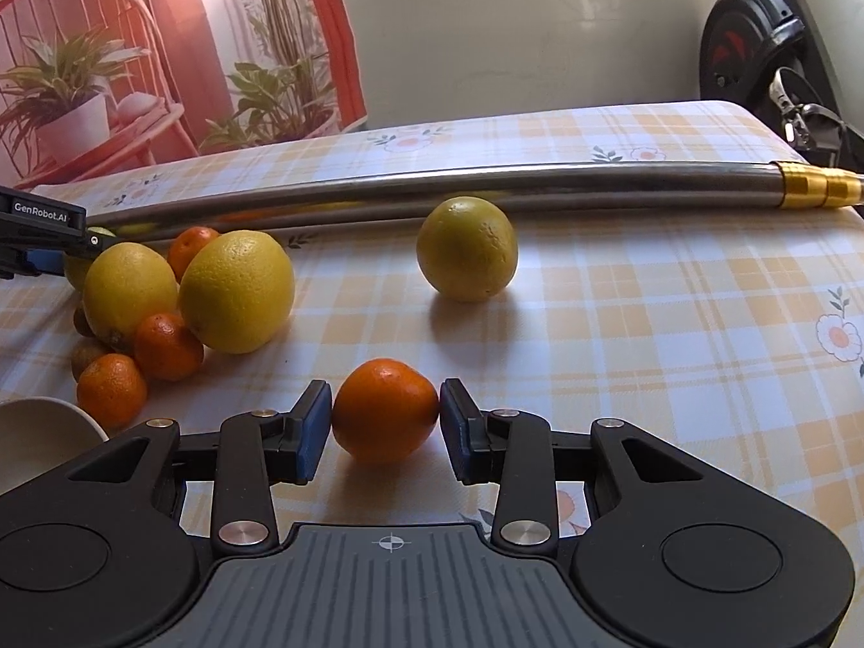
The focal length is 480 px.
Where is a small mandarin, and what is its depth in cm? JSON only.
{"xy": [386, 408], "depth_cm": 13.2}
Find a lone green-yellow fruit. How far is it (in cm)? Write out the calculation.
Location: (466, 247)
Edge pixels: (467, 196), (467, 302)
Apparent size = 302 - 196 = 106 px
Real size ≈ 4.8 cm
Distance from the camera = focal length * real size / apparent size = 480 * 4.8 / 106 = 21.7 cm
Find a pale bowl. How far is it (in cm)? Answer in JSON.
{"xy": [8, 440], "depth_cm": 18.7}
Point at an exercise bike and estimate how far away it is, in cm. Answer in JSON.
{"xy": [761, 44], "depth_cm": 64.9}
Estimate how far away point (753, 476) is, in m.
0.126
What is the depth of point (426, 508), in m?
0.154
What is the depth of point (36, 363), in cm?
25.6
